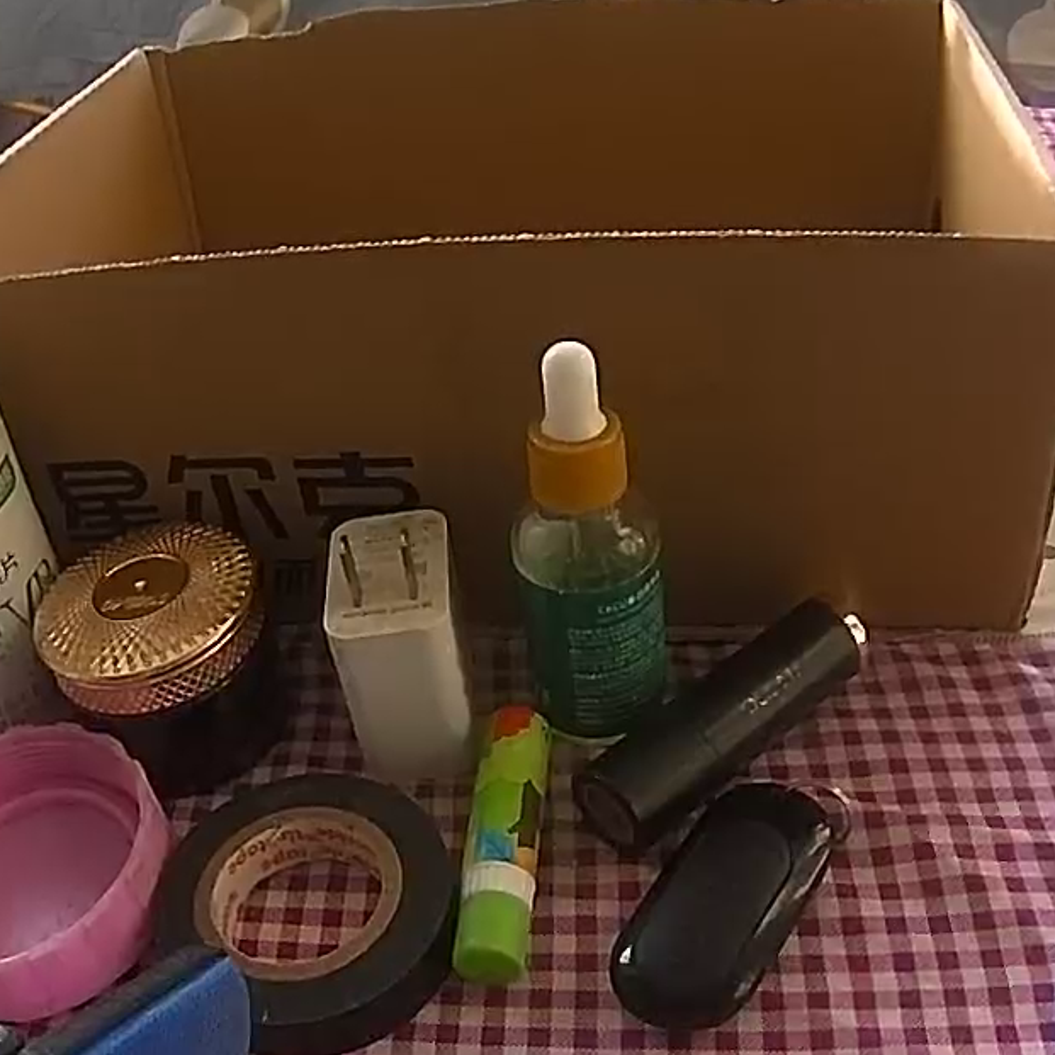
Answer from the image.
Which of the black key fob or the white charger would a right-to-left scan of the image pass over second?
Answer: the white charger
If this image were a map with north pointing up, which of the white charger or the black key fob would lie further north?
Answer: the white charger
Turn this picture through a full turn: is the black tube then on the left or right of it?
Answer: right
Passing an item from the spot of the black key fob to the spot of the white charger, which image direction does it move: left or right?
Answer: left
